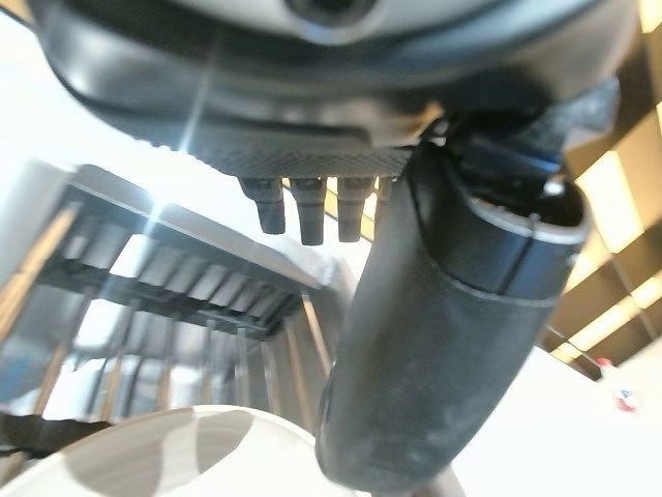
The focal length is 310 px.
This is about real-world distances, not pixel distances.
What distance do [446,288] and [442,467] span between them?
5.0cm

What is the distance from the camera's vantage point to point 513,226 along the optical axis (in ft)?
0.148

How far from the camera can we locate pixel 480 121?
0.051 metres

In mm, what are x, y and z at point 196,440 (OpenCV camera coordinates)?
(-79, 93, 168)

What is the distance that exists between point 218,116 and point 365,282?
0.041 meters

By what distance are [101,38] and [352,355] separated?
0.220ft

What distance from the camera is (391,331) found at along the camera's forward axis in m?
0.061

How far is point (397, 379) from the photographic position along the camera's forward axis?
6.3 cm

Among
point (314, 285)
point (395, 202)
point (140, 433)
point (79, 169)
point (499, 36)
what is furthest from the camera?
point (314, 285)

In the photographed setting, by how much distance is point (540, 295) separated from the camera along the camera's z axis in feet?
0.163

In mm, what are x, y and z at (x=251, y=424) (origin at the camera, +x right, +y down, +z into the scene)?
(-54, 92, 184)

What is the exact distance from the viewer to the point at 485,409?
64 mm

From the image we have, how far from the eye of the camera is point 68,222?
0.792 feet

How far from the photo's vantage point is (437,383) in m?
0.060

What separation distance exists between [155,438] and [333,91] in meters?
0.179

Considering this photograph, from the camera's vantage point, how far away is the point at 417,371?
60 mm

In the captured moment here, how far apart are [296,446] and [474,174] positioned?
0.195 metres

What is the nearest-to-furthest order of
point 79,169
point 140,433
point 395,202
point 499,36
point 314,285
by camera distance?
point 499,36
point 395,202
point 140,433
point 79,169
point 314,285

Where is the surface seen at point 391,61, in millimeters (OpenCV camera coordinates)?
(6, -27, 41)

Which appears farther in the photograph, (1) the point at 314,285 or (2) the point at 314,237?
(1) the point at 314,285

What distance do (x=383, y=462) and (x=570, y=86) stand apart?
82mm

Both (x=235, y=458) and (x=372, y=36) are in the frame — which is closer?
(x=372, y=36)

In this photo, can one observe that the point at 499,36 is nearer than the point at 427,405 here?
Yes
